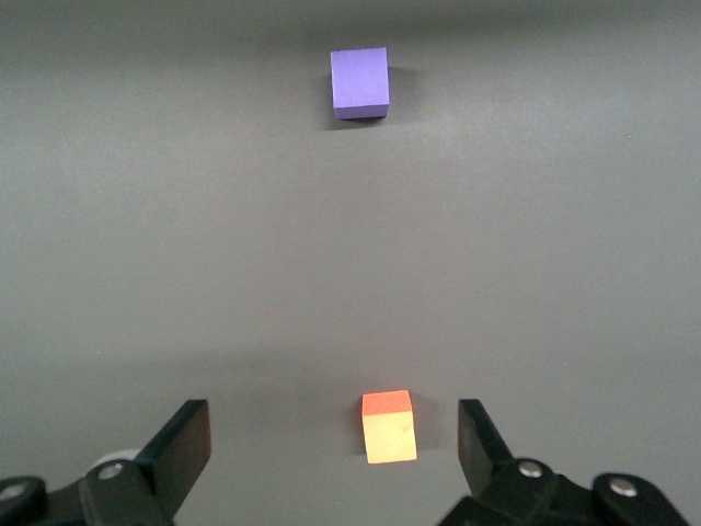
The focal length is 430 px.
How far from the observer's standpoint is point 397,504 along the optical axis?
0.582m

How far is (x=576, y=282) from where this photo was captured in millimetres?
536

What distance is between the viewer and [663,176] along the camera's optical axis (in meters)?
0.517

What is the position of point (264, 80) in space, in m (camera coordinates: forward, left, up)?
(0.517, 0.109, 0.226)

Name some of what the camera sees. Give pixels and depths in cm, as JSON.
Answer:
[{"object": "orange block", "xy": [390, 429], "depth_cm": 50.6}]

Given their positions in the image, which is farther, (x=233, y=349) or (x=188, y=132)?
(x=233, y=349)

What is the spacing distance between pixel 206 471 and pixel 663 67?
782 millimetres

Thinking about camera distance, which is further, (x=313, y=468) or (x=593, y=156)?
(x=313, y=468)

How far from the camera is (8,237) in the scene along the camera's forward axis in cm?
55.1

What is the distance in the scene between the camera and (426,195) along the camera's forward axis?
0.528 meters

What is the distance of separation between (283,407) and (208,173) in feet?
1.052

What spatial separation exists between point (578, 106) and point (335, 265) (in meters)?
0.355

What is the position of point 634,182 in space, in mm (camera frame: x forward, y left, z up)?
(519, -348, 102)

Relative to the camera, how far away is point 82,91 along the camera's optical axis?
0.525 metres

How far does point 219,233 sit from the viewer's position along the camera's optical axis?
542 mm

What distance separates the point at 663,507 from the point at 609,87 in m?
0.552

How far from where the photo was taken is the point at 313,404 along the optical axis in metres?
0.568

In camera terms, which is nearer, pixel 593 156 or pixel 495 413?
pixel 593 156
